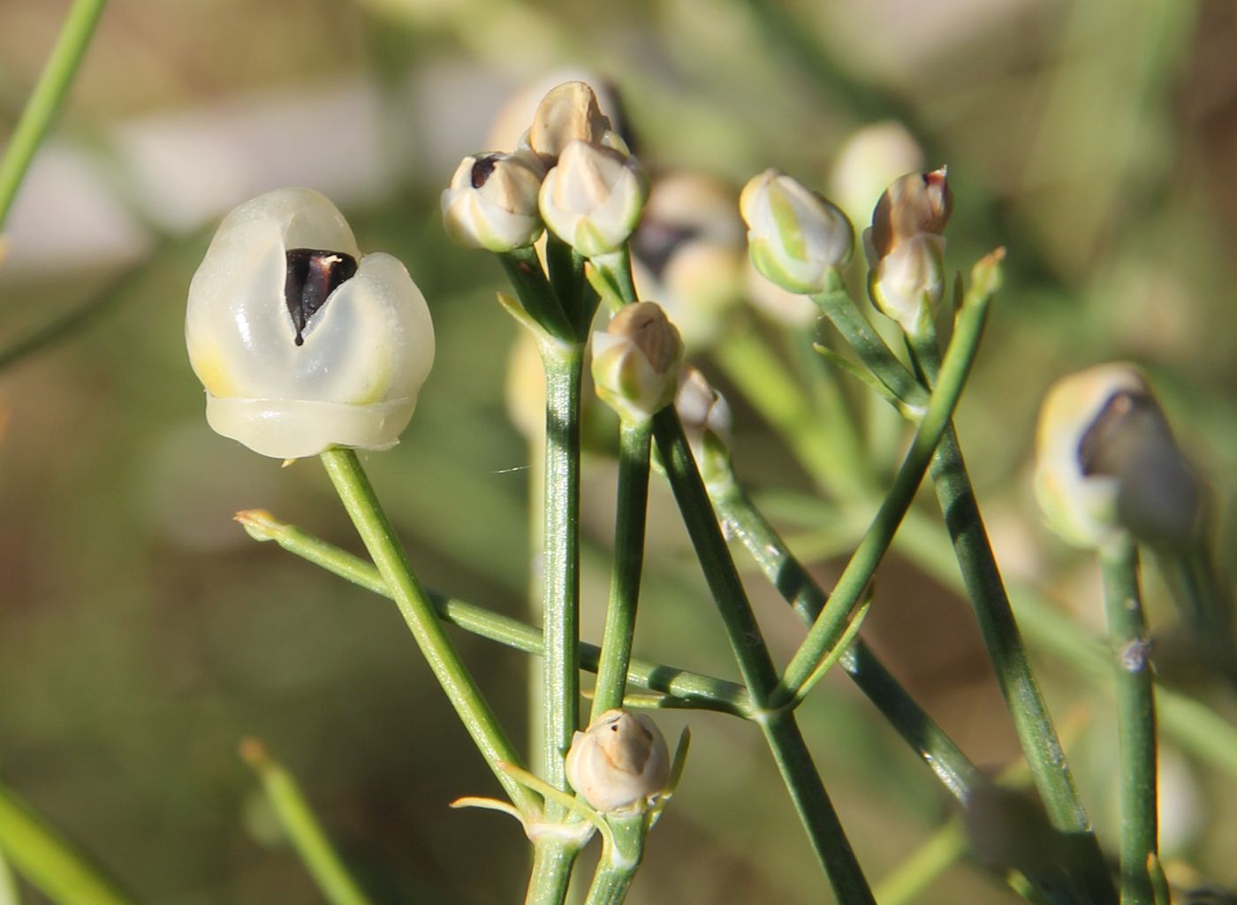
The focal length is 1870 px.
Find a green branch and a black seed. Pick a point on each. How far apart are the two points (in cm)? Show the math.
Green branch: pixel (424, 620), depth ≈ 5.7 cm
Black seed: pixel (313, 283), depth ≈ 5.7 cm
Offset in the image plane ≈ 1.1 cm
Depth offset = 5.7 - 5.7 = 0.0 cm
Straight-line distance = √(offset in the image plane² + depth offset²) = √(1.1² + 0.0²) = 1.1 cm
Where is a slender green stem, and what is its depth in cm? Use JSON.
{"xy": [500, 624], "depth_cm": 5.9}
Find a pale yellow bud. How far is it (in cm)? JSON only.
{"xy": [1112, 462], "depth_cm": 6.0}
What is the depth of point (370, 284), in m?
0.056
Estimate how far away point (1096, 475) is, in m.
0.059
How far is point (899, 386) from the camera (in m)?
0.057
